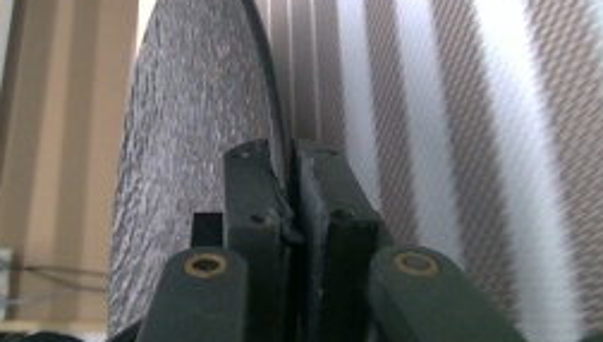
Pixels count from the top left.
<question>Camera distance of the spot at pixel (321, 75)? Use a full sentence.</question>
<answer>The spot at pixel (321, 75) sits 17.5 centimetres from the camera.</answer>
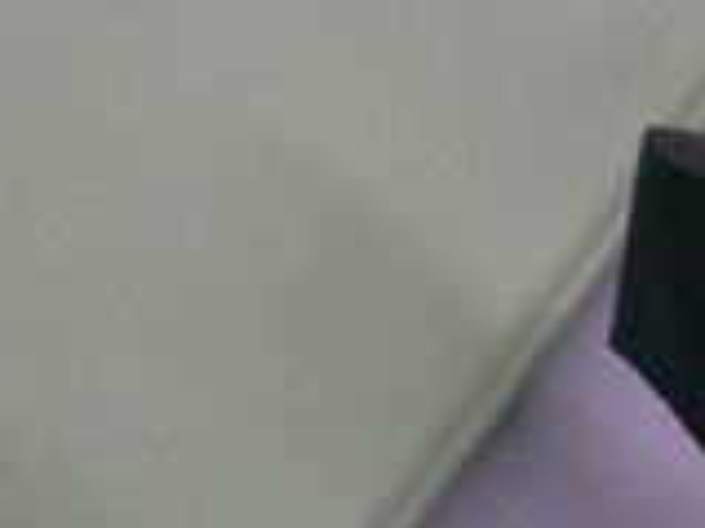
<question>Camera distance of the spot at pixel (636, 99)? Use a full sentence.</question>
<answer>The spot at pixel (636, 99) sits 15.7 centimetres from the camera.</answer>
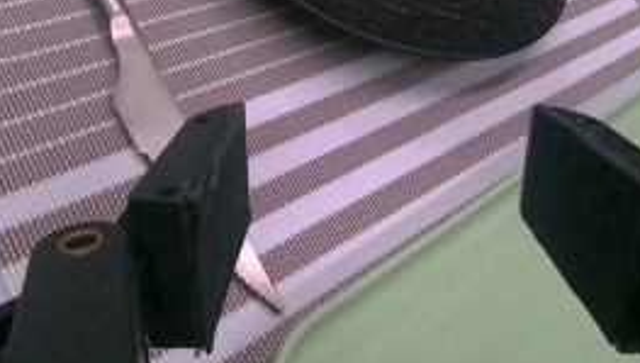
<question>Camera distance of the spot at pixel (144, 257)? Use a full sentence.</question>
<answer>The spot at pixel (144, 257) sits 7.5 centimetres from the camera.</answer>
